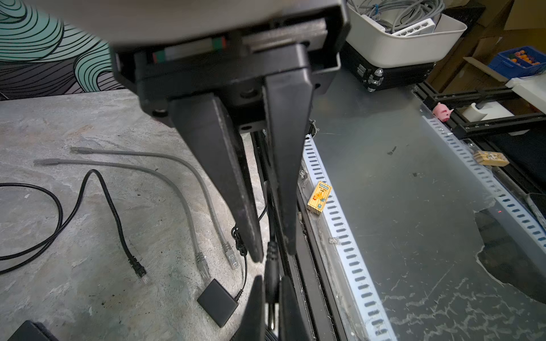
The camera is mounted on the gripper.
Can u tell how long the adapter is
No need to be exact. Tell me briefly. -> Physically, the adapter is about 5 cm in length.
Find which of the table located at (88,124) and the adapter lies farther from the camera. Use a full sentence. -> From the camera's viewpoint, the farther of the table and the adapter is the table.
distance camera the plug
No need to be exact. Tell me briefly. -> The camera depth at the plug is 9 cm.
